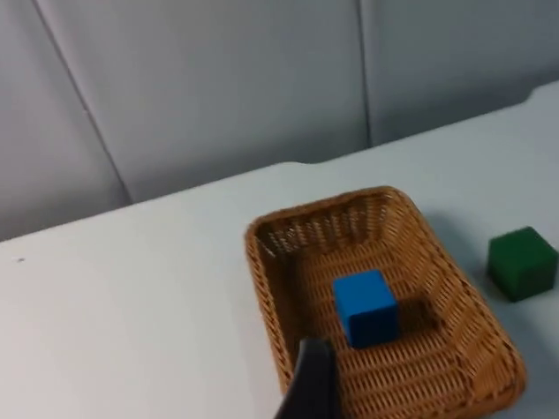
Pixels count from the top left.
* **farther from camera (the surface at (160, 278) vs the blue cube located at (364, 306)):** The surface at (160, 278)
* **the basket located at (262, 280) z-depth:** 56.1 cm
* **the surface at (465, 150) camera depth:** 78.3 cm
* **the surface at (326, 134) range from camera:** 87.1 cm
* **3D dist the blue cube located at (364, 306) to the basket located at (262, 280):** 11.1 cm
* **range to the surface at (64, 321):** 65.3 cm
